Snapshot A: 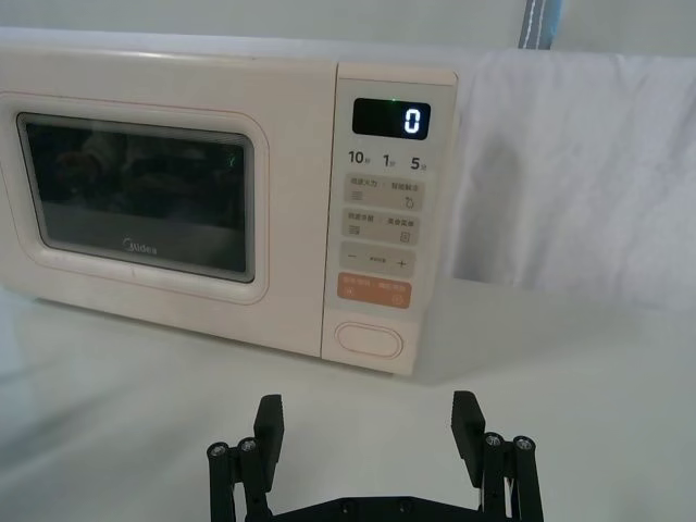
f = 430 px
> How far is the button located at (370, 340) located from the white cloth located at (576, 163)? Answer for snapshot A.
433 mm
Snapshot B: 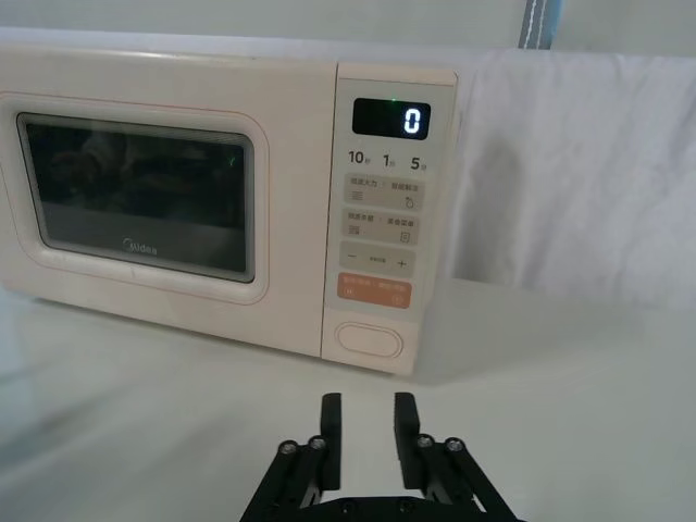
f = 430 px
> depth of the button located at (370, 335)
356 mm
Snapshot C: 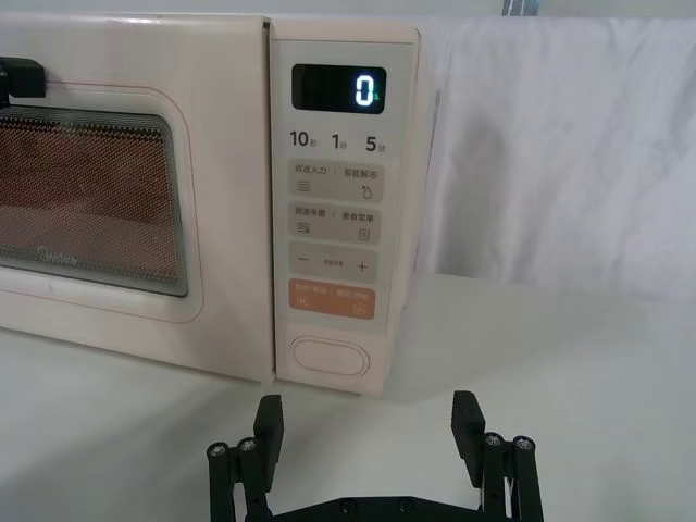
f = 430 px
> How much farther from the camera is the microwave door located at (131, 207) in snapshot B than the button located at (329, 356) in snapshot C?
70 mm
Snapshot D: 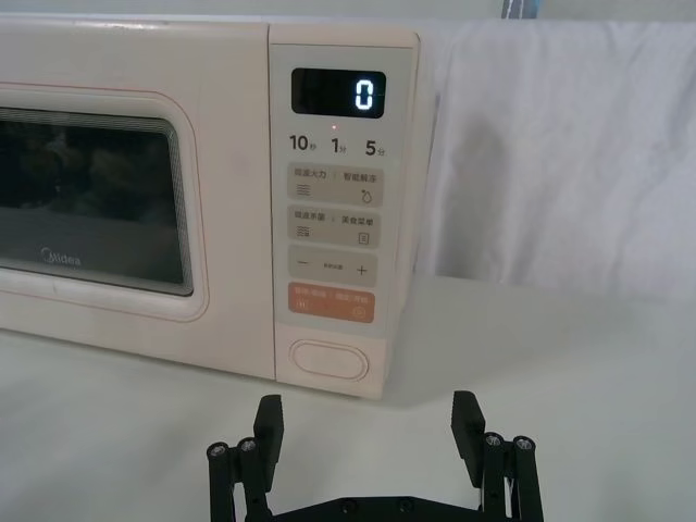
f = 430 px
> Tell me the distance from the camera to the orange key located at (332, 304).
285 mm
